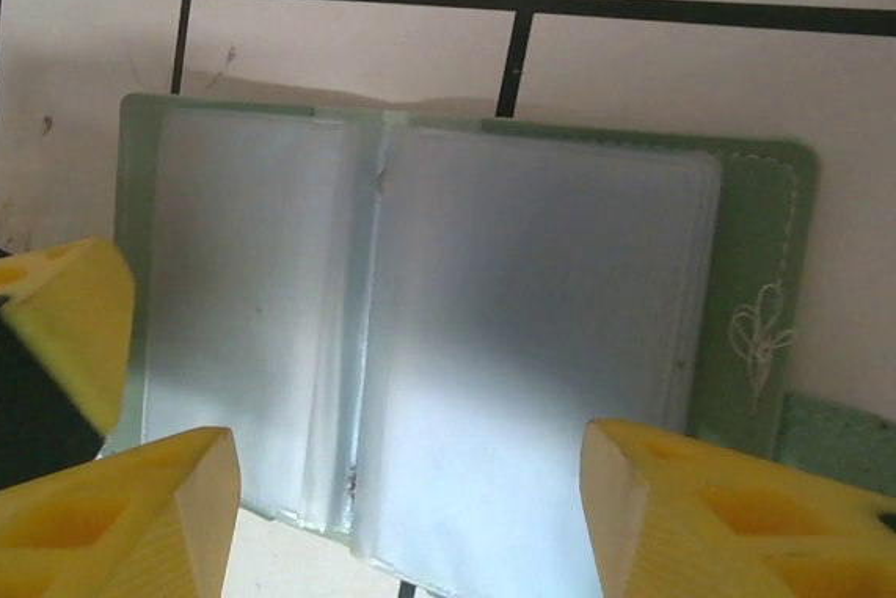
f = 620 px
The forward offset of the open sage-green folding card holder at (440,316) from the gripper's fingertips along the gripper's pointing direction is 4.5 centimetres.
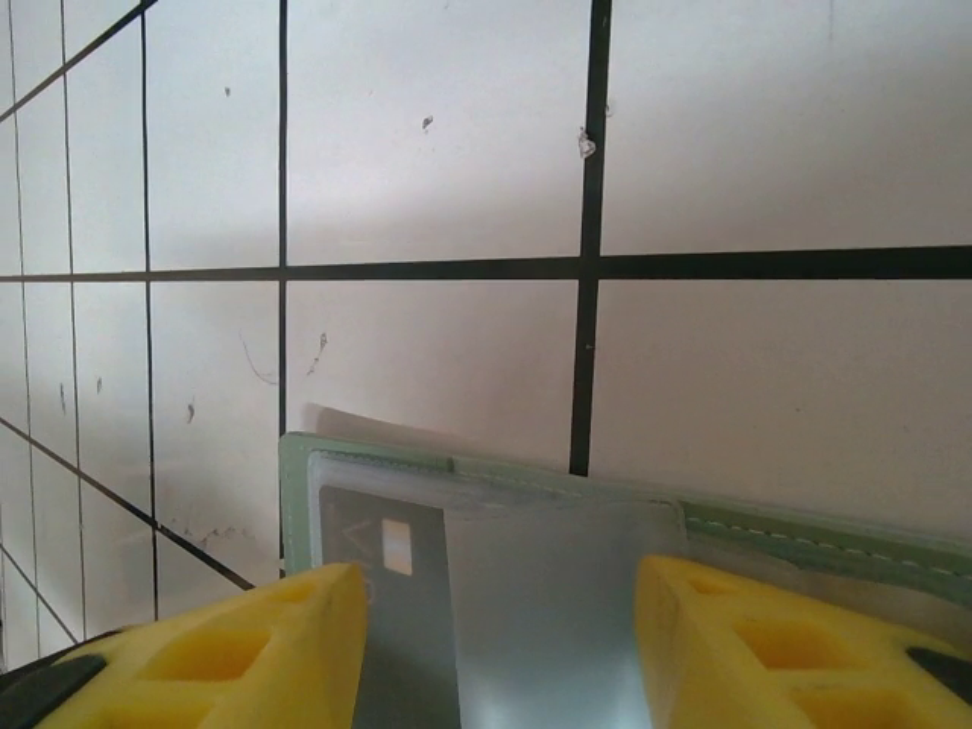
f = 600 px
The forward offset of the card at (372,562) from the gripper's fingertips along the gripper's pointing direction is 3.1 centimetres.
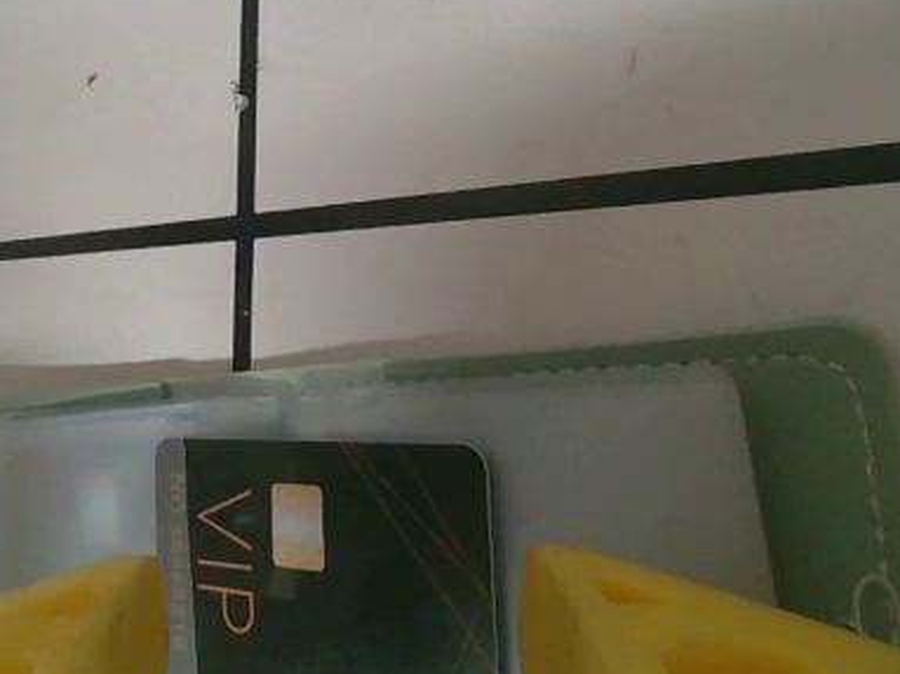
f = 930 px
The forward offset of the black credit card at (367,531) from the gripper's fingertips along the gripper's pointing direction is 2.5 centimetres.
